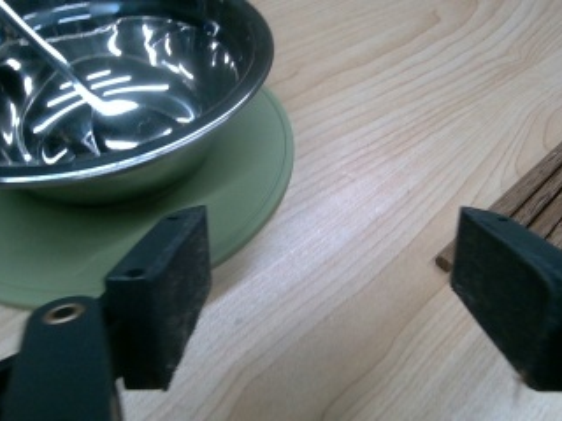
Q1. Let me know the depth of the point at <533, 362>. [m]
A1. About 0.066m

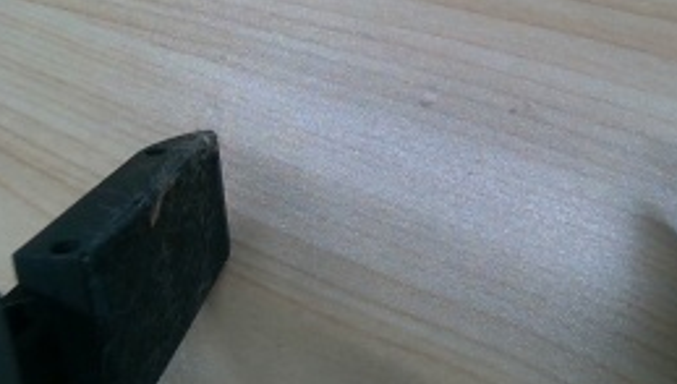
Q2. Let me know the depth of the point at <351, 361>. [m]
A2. About 0.095m

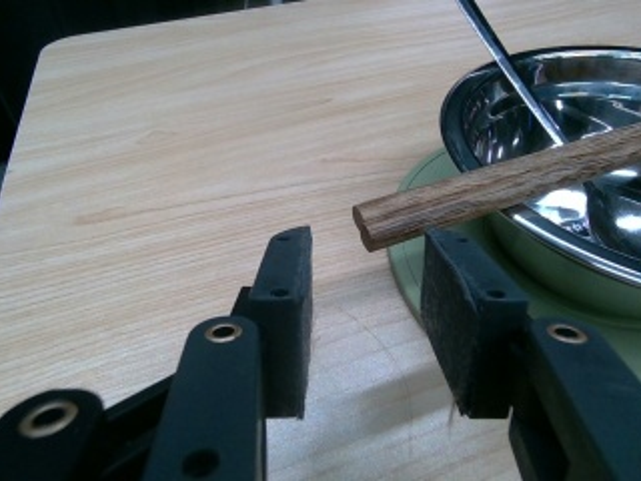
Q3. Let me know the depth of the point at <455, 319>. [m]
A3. About 0.083m

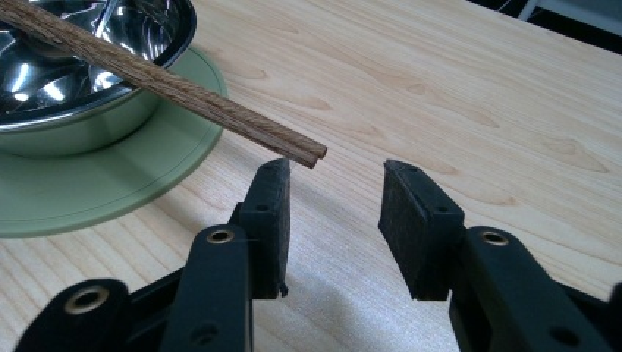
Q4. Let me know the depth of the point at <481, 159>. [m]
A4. About 0.188m

